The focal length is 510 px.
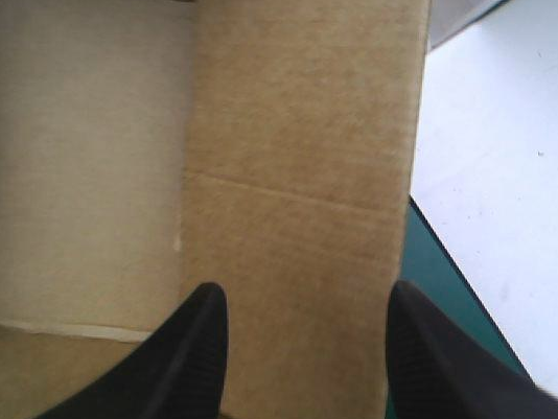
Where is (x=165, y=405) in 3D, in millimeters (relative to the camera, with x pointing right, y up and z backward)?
(-16, -28, -75)

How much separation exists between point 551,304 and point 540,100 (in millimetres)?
128

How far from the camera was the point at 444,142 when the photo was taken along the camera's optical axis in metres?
0.315

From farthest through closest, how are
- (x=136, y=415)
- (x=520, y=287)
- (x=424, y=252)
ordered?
(x=520, y=287) → (x=424, y=252) → (x=136, y=415)

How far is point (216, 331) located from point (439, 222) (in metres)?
0.239

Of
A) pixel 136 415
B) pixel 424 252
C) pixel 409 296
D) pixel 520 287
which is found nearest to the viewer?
pixel 136 415

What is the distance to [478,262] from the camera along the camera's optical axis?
32.4cm

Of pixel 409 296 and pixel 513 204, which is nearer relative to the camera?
pixel 409 296

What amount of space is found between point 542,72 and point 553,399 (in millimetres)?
289

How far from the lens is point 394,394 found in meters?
0.114

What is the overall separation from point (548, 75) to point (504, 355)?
17.0 centimetres

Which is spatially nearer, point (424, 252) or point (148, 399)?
point (148, 399)

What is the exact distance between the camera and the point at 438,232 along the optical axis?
0.321m

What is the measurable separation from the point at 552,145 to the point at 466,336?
10.53 inches

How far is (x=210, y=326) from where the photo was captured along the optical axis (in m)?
0.104

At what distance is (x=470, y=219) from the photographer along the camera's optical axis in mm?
320

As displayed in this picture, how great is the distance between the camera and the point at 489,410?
0.071 m

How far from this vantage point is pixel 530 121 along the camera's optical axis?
314mm

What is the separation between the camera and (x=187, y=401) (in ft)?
0.292

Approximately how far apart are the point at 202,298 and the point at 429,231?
201mm

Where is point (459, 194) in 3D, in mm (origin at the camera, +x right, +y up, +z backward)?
(112, 9, -319)

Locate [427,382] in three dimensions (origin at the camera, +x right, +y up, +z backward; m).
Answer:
(0.025, -0.030, -0.090)

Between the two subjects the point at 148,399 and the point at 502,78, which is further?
the point at 502,78
